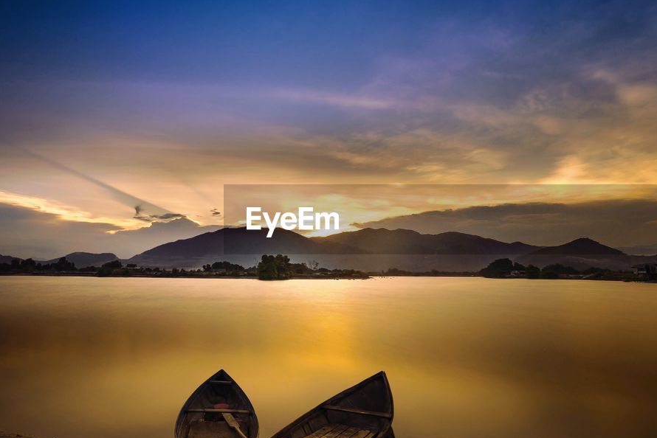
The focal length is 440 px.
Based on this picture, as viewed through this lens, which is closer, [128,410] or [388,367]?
[128,410]

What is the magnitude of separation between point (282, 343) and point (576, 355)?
48.0 ft

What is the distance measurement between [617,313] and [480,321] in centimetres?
1465

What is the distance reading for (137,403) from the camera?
1255 centimetres

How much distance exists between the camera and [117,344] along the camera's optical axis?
22.8m

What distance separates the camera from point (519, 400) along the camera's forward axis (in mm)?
12917

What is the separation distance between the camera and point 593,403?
12.5 metres

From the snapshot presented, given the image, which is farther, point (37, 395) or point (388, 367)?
point (388, 367)

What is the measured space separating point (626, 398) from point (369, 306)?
3426cm

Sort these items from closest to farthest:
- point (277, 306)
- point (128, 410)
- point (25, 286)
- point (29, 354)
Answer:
point (128, 410), point (29, 354), point (277, 306), point (25, 286)

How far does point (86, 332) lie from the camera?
89.1 feet

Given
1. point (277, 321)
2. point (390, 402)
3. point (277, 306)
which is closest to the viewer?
point (390, 402)

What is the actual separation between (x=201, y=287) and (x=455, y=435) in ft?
252

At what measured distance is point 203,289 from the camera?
75.0 metres

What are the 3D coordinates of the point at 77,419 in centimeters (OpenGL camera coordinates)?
(-605, -495, -1124)

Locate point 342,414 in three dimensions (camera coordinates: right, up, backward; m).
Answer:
(0.36, -4.33, -9.63)

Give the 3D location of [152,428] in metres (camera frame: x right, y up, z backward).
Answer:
(-4.02, -4.89, -10.52)

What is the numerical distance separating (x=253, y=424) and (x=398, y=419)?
405 cm

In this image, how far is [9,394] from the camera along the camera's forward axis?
44.8 feet

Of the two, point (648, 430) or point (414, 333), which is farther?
point (414, 333)

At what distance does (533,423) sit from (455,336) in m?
15.4

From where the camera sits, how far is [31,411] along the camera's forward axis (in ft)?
39.1

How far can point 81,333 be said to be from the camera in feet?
87.1
